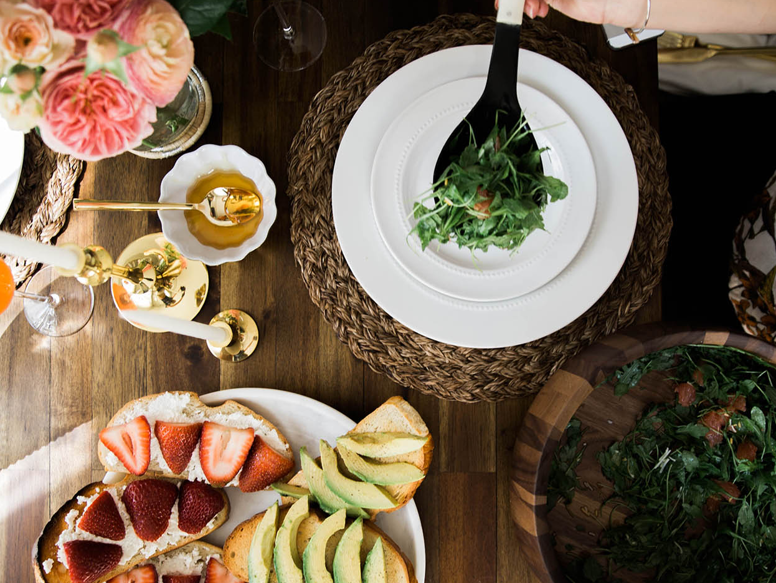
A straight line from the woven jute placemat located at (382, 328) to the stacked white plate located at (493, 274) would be 4.6 inches long.
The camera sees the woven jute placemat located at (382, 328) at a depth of 27.7 inches.
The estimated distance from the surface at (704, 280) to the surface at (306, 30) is 20.6 inches.
